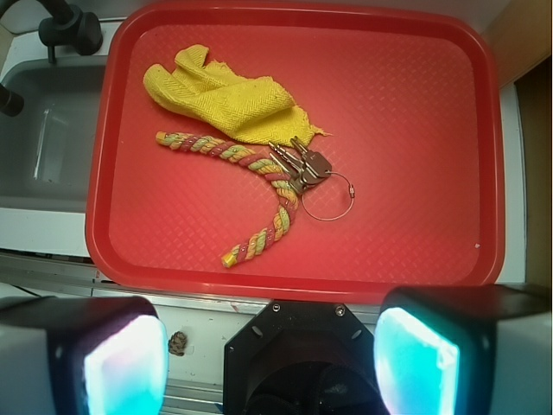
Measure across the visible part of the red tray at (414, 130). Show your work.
Actual span ≈ 40.6 cm
Opposite edges: (97, 140), (502, 163)
Apparent span = sqrt((502 - 97)^2 + (163 - 140)^2) = 406 px
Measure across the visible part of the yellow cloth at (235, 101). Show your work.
Actual span ≈ 16.8 cm
Opposite edges: (155, 64), (313, 137)
Apparent span = sqrt((313 - 155)^2 + (137 - 64)^2) = 174 px
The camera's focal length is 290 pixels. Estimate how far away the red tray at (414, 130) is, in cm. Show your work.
Distance from the camera = focal length * actual span / apparent span = 290 * 40.6 / 406 = 29.0 cm
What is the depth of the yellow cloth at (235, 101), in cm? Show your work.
Distance from the camera = focal length * actual span / apparent span = 290 * 16.8 / 174 = 28.0 cm
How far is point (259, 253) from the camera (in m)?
0.272
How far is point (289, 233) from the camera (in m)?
0.279
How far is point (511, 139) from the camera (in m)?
0.281
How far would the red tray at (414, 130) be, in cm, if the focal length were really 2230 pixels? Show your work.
Distance from the camera = focal length * actual span / apparent span = 2230 * 40.6 / 406 = 223.0 cm
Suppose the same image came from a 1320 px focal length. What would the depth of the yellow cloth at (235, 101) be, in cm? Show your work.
Distance from the camera = focal length * actual span / apparent span = 1320 * 16.8 / 174 = 127.4 cm
